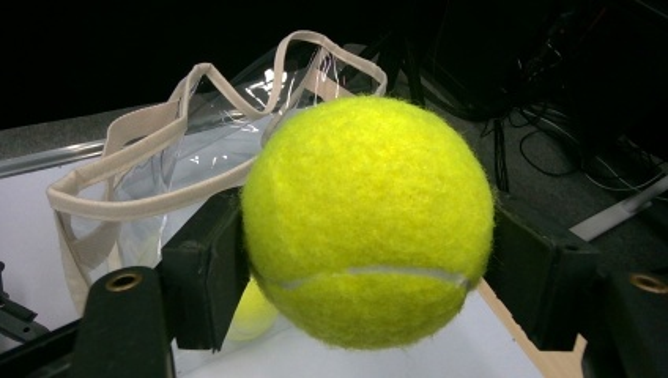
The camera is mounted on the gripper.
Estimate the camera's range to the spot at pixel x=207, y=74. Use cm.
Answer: 29.7 centimetres
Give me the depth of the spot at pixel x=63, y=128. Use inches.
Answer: 46.8 inches
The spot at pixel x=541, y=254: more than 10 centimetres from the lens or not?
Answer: no
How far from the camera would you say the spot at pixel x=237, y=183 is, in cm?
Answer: 17.5 centimetres
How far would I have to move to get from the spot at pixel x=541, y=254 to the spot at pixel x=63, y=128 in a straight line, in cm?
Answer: 150.9 centimetres
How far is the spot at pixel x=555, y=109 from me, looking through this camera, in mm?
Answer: 1743 millimetres
